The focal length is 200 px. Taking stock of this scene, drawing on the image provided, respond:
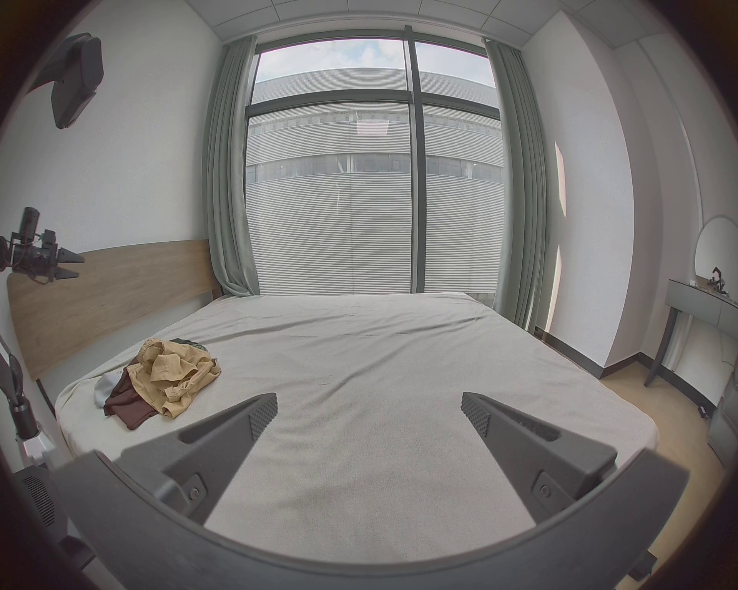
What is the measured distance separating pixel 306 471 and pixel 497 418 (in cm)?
38.8

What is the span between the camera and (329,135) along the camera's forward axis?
4.328 feet

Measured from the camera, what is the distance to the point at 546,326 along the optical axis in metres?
1.39

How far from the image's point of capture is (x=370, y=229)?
1.52 meters

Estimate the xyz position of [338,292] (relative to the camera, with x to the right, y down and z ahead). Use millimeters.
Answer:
(-246, -24, 1618)

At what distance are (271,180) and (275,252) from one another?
1.948 ft

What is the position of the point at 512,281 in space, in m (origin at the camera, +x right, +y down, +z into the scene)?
(1.149, -0.113, 1.386)

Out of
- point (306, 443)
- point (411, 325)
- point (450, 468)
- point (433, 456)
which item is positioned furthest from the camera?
point (411, 325)

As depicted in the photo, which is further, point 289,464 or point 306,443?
point 306,443

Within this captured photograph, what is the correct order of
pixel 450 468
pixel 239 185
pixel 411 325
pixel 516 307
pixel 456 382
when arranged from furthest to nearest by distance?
pixel 516 307, pixel 239 185, pixel 411 325, pixel 456 382, pixel 450 468

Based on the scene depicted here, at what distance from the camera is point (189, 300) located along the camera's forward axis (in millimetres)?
1140

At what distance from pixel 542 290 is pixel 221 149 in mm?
2850

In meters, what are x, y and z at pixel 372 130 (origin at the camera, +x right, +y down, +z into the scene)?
(0.030, -1.323, 1.322)

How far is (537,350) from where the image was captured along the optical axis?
24.86 inches

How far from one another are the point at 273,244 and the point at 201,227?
0.61 m

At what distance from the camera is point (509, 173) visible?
1.20m

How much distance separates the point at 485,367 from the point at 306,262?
1.42 metres

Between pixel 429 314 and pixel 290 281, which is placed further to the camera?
pixel 290 281

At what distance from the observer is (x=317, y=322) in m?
0.97

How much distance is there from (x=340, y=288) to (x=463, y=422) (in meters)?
1.36

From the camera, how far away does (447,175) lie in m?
1.32

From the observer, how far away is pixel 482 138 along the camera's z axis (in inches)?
49.23

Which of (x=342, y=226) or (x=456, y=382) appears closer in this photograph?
(x=456, y=382)
